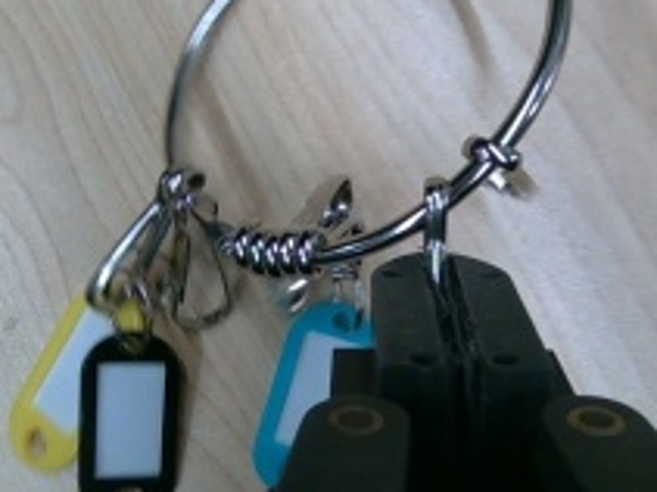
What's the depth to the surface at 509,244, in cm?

15.5cm

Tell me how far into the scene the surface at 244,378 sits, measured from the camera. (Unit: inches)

6.3in

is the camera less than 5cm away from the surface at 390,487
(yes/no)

no

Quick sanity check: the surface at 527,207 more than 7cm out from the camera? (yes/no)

yes

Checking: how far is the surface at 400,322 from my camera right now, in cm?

9.1cm

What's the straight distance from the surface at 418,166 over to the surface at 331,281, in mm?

33mm

